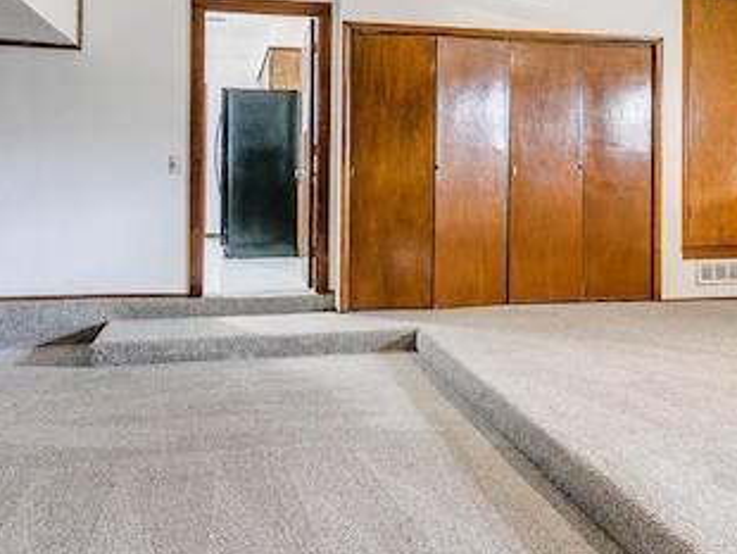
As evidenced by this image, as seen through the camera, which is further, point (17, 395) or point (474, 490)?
point (17, 395)

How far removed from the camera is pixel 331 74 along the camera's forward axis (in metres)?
4.99

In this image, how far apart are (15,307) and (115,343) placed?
1.00 m

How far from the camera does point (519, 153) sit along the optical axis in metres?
5.19

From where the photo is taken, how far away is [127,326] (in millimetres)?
4727

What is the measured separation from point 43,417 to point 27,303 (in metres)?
1.62

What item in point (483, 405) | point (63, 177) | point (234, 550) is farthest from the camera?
point (63, 177)

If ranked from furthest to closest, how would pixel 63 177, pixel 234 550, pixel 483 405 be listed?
pixel 63 177, pixel 483 405, pixel 234 550

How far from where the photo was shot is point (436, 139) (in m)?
5.06

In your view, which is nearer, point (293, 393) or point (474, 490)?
point (474, 490)

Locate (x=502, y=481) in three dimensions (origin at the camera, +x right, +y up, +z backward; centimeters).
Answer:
(49, -72, -273)

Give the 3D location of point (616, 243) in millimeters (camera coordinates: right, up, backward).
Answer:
(1896, 266, -5423)

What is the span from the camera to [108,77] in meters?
4.85

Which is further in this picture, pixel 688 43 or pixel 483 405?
pixel 688 43

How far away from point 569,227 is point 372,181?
1536 mm

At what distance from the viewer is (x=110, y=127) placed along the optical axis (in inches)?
193

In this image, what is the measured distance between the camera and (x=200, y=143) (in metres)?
5.02

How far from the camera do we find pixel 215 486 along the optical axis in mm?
2739

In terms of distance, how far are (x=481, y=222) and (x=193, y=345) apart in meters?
2.15

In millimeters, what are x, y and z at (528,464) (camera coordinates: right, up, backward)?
(622, -703, -2864)

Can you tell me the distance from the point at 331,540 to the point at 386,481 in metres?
0.45

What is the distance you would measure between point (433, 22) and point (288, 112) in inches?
104

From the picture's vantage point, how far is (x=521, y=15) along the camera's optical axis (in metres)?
5.09
